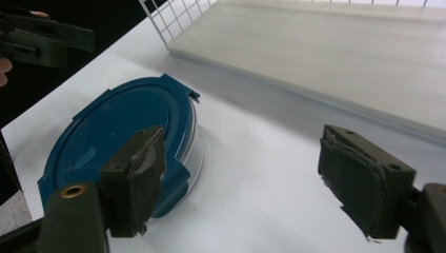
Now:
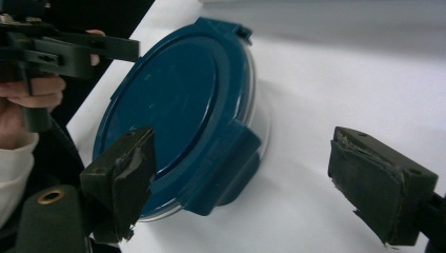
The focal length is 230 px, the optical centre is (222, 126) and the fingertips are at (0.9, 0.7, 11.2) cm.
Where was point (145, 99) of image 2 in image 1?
[107, 127]
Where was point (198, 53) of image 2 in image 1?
[157, 100]
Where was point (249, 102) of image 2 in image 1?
[188, 145]
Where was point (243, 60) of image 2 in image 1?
[189, 113]
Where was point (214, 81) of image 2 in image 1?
[166, 124]
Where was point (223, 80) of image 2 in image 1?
[173, 125]
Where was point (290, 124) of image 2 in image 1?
[217, 165]
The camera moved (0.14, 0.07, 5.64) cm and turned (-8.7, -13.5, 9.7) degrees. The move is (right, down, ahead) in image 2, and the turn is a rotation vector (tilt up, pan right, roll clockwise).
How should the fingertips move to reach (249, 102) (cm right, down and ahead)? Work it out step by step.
Match in image 1: (188, 145)
Lens distortion: small
Without the rotation = (188, 145) rotated by (8.7, 13.5, -9.7) degrees = (243, 111)
Parallax in y = 111 - 102 = 9 px, too small to triangulate
Estimated depth ~ 12.2 cm
Right of the camera = (x - centre x) * depth / focal length = (249 - 222) * 12.2 / 230 = 1.4 cm
Down from the camera = (y - centre y) * depth / focal length = (102 - 126) * 12.2 / 230 = -1.3 cm
From the fingertips = (right, down, depth) - fingertips = (1.4, -1.3, 12.2) - (0.9, 0.7, 11.2) = (0.5, -2.0, 1.0) cm
Would the fingertips close on that exact spot? maybe
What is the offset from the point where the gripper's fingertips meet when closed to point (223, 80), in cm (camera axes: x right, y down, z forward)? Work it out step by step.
Match in image 1: (173, 125)
Lens distortion: small
Without the rotation = (173, 125) rotated by (8.7, 13.5, -9.7) degrees = (225, 94)
Parallax in y = 94 - 80 = 14 px
Pixels from centre = 94 - 126 = -32 px
Depth = (focal length * move down - pixels from centre * move ahead) / parallax = (230 * 0.07 - (-32) * 5.64) / 14 = (16.1 - (-180.48)) / 14 = 196.58 / 14 = 14.0 cm
Right of the camera = (x - centre x) * depth / focal length = (223 - 222) * 14.0 / 230 = 0.1 cm
Down from the camera = (y - centre y) * depth / focal length = (80 - 126) * 14.0 / 230 = -2.8 cm
From the fingertips = (right, down, depth) - fingertips = (0.1, -2.8, 14.0) - (0.9, 0.7, 11.2) = (-0.8, -3.5, 2.8) cm
Would the fingertips close on that exact spot? no
